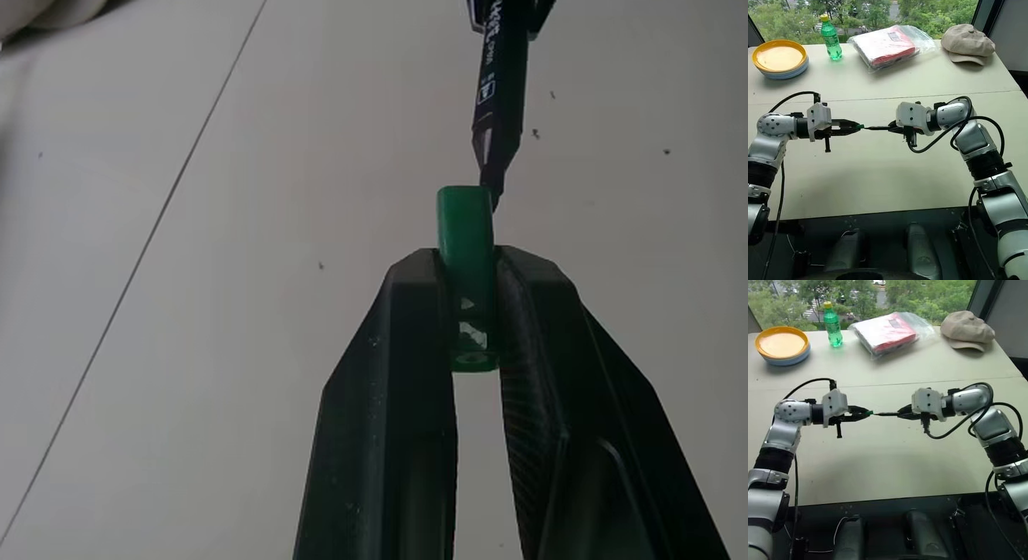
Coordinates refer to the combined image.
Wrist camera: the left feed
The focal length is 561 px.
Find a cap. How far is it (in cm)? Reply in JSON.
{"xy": [464, 251], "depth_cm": 9.5}
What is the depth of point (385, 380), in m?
0.064
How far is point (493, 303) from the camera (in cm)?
9.2
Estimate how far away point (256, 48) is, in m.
0.310
